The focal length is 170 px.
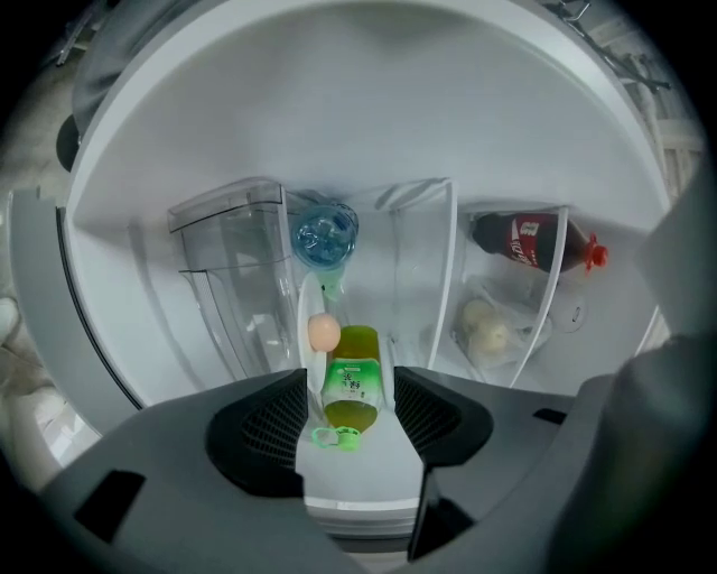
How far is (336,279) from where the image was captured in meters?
0.296

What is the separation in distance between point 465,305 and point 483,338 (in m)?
0.120

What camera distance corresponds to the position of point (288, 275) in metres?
0.172

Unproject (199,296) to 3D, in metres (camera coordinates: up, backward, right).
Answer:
(-0.011, -0.174, -0.205)

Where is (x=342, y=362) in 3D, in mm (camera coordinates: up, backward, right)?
(-150, -323, -30)

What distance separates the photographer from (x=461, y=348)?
456 mm

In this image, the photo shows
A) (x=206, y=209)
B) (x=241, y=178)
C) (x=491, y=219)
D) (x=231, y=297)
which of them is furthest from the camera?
(x=491, y=219)

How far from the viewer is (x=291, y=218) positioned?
0.173 m

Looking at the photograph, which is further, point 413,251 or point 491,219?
point 413,251

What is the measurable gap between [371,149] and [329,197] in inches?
6.37

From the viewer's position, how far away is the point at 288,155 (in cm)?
8.6

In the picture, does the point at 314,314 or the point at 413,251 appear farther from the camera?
the point at 413,251

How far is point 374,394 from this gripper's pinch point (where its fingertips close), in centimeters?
19.6

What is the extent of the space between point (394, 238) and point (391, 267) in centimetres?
8.1

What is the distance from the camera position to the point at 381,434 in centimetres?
26.4

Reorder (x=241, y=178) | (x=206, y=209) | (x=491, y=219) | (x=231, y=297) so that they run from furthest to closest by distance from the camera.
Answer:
(x=491, y=219)
(x=231, y=297)
(x=206, y=209)
(x=241, y=178)

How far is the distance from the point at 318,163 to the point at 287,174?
0.107ft

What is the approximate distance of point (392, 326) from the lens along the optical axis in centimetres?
53.4

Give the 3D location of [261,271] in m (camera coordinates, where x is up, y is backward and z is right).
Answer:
(0.018, -0.173, -0.106)

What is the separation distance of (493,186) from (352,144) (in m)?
0.167

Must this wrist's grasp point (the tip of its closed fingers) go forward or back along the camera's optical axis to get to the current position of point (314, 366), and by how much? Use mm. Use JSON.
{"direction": "forward", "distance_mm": 92}

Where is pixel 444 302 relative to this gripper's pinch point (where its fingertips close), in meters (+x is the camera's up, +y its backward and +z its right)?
(0.037, -0.070, 0.092)

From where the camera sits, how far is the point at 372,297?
49.7 centimetres

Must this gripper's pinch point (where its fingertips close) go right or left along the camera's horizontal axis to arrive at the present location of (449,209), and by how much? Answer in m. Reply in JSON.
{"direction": "right", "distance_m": 0.084}

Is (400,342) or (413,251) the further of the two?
(400,342)

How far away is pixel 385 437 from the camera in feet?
0.845

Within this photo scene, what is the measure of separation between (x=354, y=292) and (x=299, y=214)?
1.105 ft
